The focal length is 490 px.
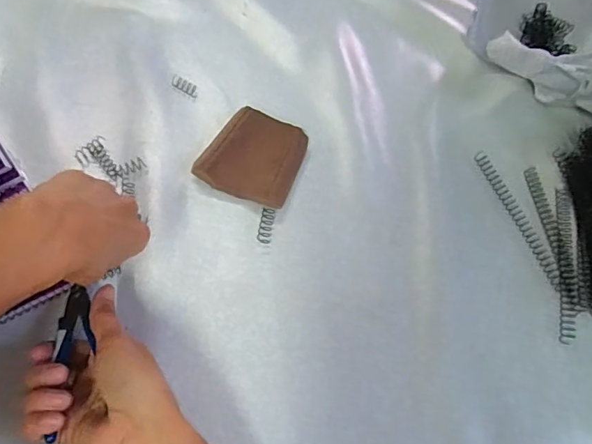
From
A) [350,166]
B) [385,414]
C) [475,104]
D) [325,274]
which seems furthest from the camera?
[475,104]

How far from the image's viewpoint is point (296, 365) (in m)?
0.387

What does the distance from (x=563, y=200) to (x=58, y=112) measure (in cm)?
50.3

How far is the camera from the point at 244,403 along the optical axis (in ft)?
1.212

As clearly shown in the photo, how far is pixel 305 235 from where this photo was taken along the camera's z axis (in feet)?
1.447

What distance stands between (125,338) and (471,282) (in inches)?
11.49

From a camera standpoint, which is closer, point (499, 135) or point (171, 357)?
point (171, 357)

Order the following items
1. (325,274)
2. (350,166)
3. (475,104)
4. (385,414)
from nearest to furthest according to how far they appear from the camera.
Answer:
(385,414)
(325,274)
(350,166)
(475,104)

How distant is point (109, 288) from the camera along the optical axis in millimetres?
361

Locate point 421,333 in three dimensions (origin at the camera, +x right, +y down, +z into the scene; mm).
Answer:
(103, 93, 409)

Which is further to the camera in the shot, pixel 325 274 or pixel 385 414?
pixel 325 274

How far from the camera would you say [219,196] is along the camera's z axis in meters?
0.453

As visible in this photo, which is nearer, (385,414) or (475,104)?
(385,414)

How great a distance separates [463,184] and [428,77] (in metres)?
0.138

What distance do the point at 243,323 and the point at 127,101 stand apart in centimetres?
26.2

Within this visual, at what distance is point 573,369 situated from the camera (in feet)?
1.351

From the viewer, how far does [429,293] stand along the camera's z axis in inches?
16.87

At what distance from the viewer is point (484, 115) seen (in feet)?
1.741

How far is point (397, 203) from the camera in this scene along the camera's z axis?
46.6cm

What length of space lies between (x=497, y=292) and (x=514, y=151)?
0.534 feet

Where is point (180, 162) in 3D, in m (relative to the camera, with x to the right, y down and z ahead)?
(-0.112, -0.057, 0.466)

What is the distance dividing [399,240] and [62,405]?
29.8 cm

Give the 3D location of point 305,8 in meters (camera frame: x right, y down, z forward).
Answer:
(0.010, -0.252, 0.581)
